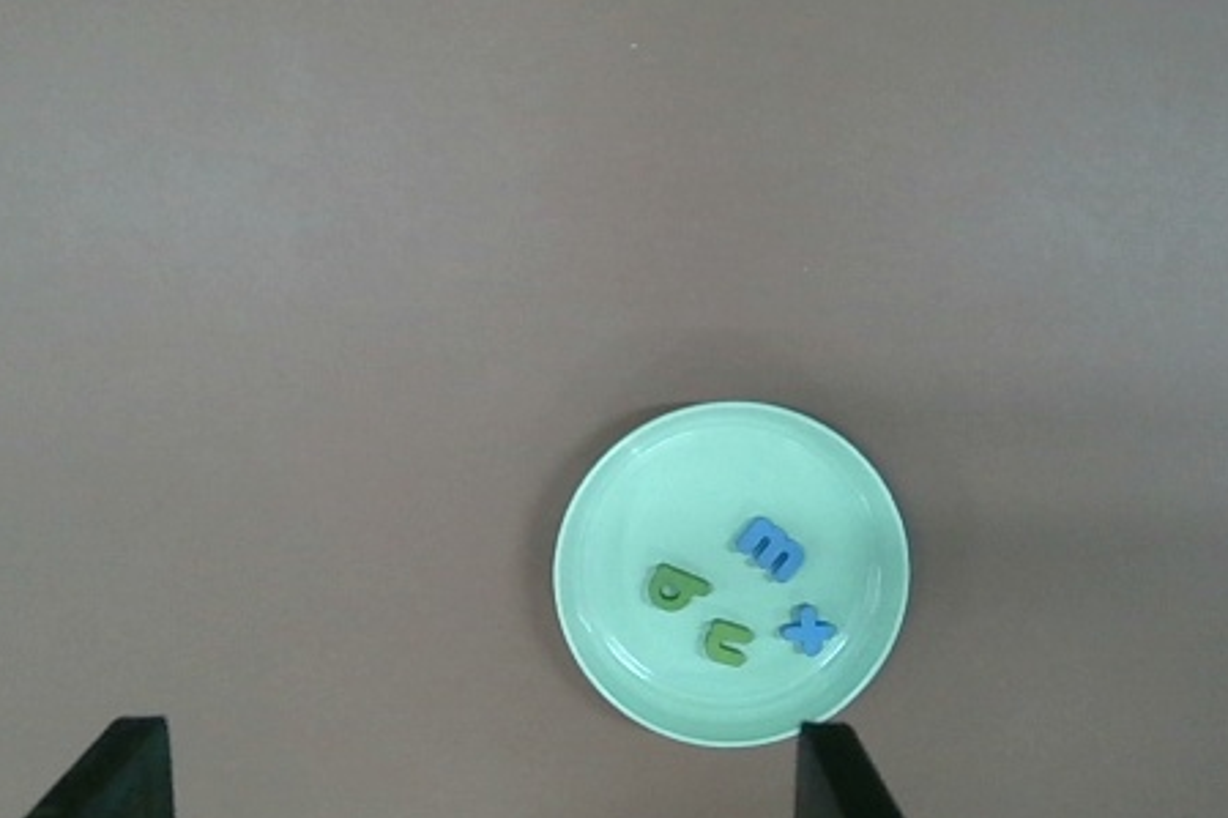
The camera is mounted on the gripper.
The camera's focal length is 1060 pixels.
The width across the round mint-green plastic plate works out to 19.8 centimeters.
